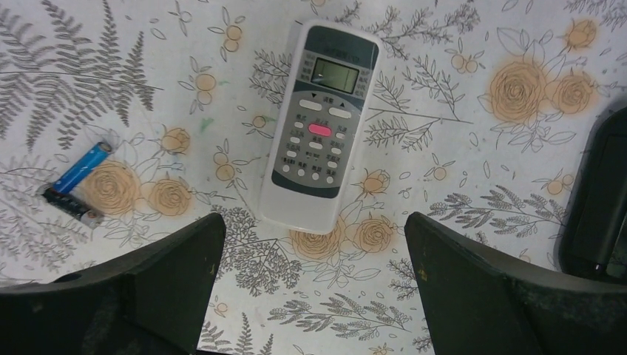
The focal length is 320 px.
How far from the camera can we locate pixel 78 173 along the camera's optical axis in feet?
0.675

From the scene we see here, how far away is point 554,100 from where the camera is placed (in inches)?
8.79

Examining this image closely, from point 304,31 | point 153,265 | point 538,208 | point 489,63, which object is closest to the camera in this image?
point 153,265

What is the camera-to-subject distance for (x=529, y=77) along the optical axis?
22.0 centimetres

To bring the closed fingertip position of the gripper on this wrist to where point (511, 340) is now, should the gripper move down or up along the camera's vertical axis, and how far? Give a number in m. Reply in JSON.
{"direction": "down", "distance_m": 0.017}

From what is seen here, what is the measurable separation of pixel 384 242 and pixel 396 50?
13.4cm

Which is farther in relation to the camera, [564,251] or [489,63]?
[564,251]

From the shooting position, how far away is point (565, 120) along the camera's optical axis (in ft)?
0.742

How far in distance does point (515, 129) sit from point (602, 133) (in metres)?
0.060

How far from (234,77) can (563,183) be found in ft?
0.813

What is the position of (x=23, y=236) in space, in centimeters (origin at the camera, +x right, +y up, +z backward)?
(-20.4, -3.8, -22.0)

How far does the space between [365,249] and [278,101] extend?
0.122 metres

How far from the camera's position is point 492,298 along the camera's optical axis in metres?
0.076

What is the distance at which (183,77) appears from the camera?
8.18 inches

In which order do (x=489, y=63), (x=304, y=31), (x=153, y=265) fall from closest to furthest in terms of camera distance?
(x=153, y=265) < (x=304, y=31) < (x=489, y=63)

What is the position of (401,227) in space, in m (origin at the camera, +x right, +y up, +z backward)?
(0.062, -0.034, -0.234)

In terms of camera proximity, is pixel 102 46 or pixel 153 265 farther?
pixel 102 46

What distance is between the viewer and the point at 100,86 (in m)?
0.206

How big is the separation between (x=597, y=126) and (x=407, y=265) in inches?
6.66

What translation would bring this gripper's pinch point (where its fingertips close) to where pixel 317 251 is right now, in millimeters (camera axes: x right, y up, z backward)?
(2, -33, -84)

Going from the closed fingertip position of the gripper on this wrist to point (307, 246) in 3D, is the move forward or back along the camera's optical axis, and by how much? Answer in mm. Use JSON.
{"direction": "forward", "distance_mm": 83}

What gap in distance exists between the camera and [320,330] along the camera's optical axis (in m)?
0.245

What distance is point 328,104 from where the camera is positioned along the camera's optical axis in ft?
0.653

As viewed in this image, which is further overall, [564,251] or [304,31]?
[564,251]

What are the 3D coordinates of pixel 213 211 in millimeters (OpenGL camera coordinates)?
(-72, -21, -224)

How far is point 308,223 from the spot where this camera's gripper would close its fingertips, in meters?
0.065

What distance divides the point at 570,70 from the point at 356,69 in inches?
6.10
